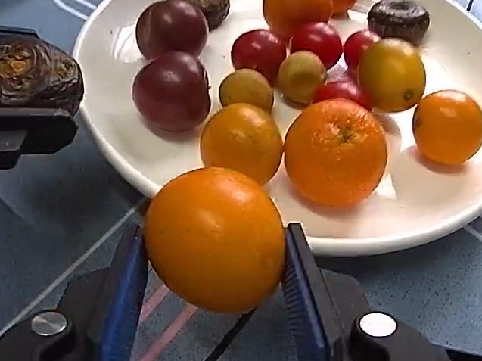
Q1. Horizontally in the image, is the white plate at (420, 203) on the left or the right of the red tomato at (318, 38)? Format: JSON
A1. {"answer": "right"}

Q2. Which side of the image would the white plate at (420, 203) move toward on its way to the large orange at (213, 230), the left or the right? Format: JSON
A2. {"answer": "left"}

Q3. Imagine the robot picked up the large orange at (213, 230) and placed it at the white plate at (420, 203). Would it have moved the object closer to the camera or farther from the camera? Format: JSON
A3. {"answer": "farther"}

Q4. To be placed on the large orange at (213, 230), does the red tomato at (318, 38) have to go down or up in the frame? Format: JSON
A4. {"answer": "down"}

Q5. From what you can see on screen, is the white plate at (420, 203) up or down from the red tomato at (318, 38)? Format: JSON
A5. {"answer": "down"}

